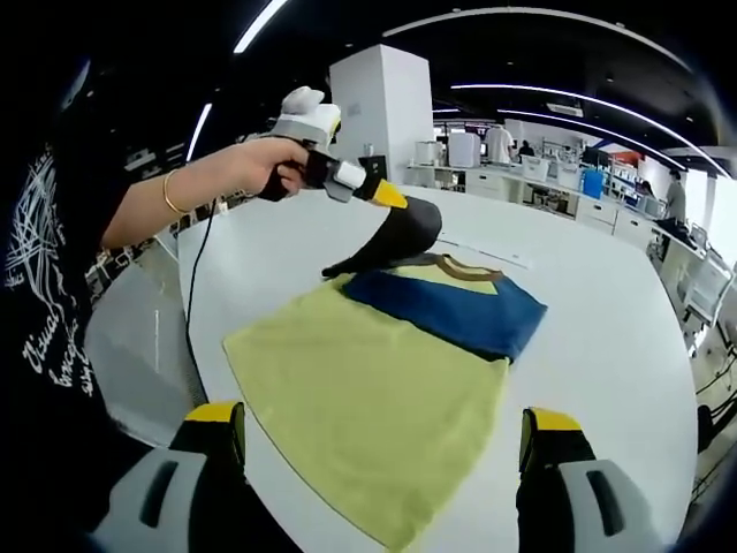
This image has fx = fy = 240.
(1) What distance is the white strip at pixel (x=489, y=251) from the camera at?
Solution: 50.4 centimetres
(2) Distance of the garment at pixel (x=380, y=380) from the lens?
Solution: 25.7 centimetres
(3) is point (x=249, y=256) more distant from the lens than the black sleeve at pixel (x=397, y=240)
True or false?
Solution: True
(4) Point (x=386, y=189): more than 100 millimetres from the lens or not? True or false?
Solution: True
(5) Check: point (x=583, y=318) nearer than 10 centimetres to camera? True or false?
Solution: False
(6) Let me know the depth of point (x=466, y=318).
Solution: 32.3 centimetres
